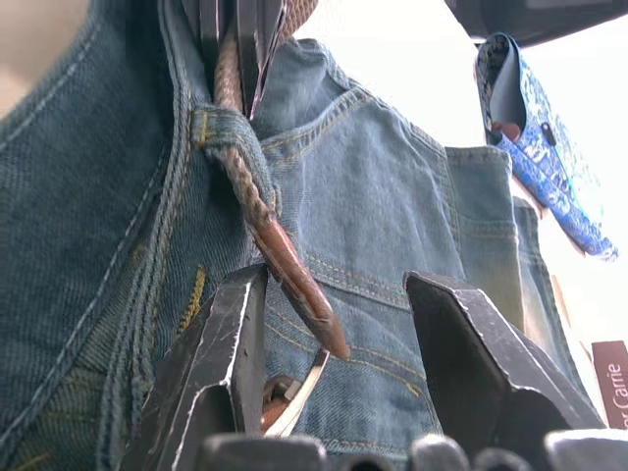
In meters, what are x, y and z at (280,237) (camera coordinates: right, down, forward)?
(-0.008, 0.001, 0.086)

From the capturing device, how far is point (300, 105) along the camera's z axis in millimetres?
199

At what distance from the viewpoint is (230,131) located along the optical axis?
0.098m

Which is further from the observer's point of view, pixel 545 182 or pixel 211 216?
pixel 545 182

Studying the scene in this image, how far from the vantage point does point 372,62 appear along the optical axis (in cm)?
29.9

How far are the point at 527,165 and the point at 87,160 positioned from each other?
18.77 inches

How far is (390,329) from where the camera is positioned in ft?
0.644

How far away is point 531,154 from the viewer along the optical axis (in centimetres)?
48.3

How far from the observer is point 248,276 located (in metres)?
0.085

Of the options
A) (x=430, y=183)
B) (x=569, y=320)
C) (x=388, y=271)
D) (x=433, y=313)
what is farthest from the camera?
(x=569, y=320)

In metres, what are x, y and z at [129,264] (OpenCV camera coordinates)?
(-0.050, 0.008, 0.104)

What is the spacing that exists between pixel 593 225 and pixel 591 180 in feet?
0.421

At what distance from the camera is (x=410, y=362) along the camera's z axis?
19.6cm

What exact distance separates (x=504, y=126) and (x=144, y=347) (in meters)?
0.489

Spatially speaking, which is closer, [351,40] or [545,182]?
[351,40]

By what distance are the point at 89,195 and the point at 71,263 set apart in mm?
19

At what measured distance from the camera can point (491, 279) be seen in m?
0.292

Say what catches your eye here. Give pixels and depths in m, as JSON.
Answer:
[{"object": "buckle", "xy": [294, 393], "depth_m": 0.100}]
